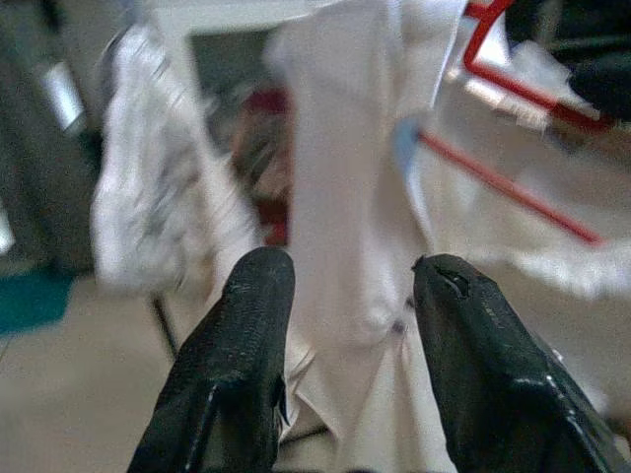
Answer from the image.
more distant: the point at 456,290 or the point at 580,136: The point at 580,136
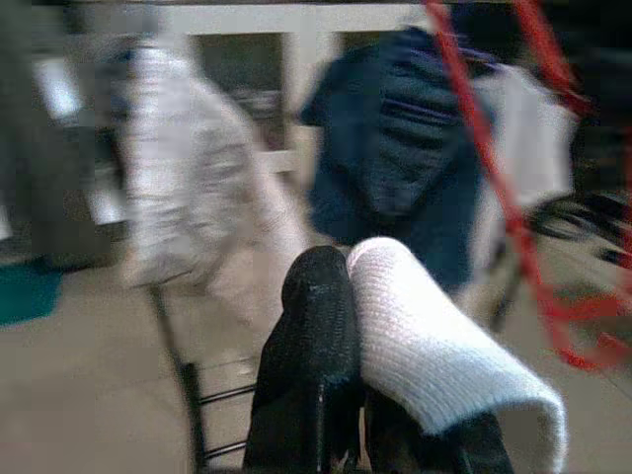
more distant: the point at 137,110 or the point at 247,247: The point at 247,247
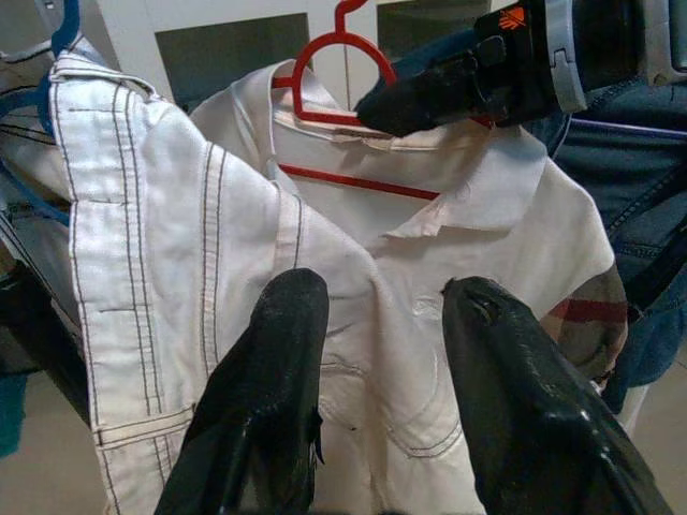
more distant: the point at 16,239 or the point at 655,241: The point at 655,241
